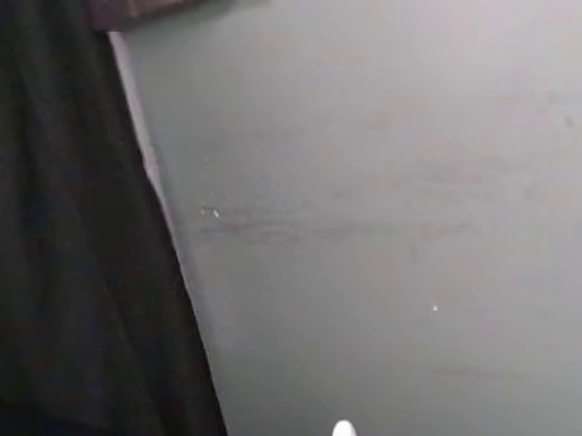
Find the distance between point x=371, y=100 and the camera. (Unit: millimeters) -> 745 millimeters
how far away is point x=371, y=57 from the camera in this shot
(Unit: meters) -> 0.730 meters
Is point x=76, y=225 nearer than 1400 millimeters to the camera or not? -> yep
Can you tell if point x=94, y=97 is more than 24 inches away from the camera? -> yep
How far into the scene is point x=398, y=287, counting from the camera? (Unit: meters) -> 0.798 meters
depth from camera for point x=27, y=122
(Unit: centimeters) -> 88.3 centimeters
